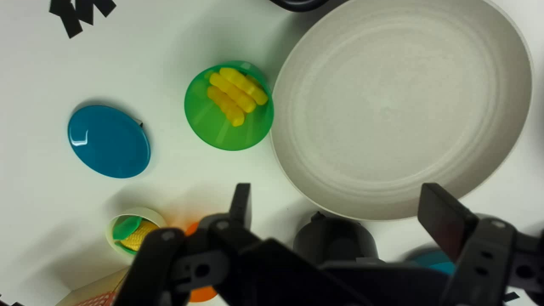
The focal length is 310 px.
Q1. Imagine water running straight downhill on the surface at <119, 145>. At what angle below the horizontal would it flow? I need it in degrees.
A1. 2°

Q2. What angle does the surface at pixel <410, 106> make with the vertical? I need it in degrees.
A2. 90°

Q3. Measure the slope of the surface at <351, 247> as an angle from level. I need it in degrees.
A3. 87°

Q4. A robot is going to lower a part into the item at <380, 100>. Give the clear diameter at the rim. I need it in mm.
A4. 234 millimeters

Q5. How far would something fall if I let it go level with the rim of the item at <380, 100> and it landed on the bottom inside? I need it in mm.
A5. 29 millimeters

